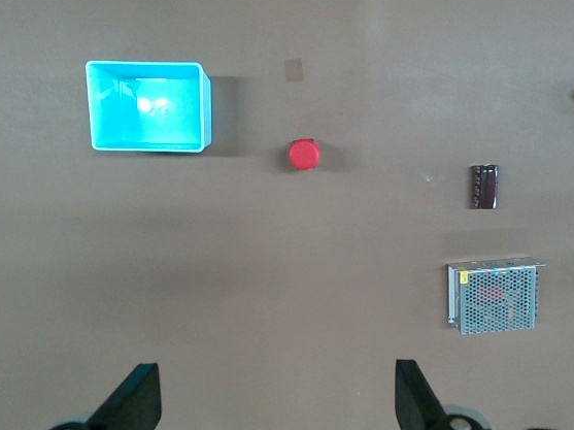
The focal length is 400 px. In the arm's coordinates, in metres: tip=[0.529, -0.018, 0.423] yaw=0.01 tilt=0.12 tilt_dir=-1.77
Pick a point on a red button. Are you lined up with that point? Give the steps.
Red button: pixel (303, 151)
Where the gripper would land: (305, 202)
Error right in the picture ≈ 0.002 m
Error up in the picture ≈ 0.077 m
Picture right, in the arm's axes = (cos(yaw), sin(yaw)) = (cos(0.01), sin(0.01)) = (1.000, 0.010)
Picture up, in the arm's axes = (-sin(yaw), cos(yaw)) = (-0.010, 1.000)
Move = error right × picture right + error up × picture up = 0.002 × (1.000, 0.010) + 0.077 × (-0.010, 1.000) = (0.001, 0.077) m
Target = tip + move = (0.529, -0.018) + (0.001, 0.077) = (0.530, 0.059) m
Distance to move = √(0.001² + 0.077²) = 0.077 m
Lined up (within 0.02 m)? 0.077 ≥ 0.02, so no
